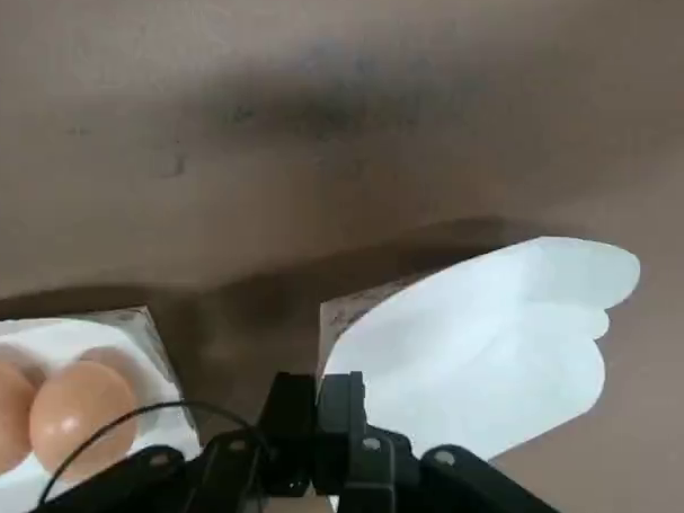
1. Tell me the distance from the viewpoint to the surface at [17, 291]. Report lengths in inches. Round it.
8 inches
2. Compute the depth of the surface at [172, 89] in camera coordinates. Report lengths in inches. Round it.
7 inches
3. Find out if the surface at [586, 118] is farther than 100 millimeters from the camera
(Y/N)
Y
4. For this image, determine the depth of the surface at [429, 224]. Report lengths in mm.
209 millimeters
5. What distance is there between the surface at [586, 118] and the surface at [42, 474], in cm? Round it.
32 centimeters
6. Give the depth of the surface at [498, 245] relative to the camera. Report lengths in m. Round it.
0.22 meters
